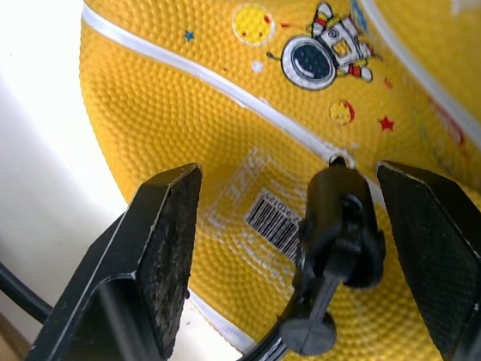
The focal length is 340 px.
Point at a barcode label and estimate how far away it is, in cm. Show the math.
Position in the image: (269, 217)
Endpoints: (267, 239), (292, 209)
Span in pixels = √((292 − 267)² + (239 − 209)²) = 39 px
Actual span ≈ 1.3 cm
Depth = focal length × actual span ÷ span in pixels = 340 × 1.3 ÷ 39 = 11.3 cm
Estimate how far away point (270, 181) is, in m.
0.115
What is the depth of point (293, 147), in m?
0.113
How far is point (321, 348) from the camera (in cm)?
8.8
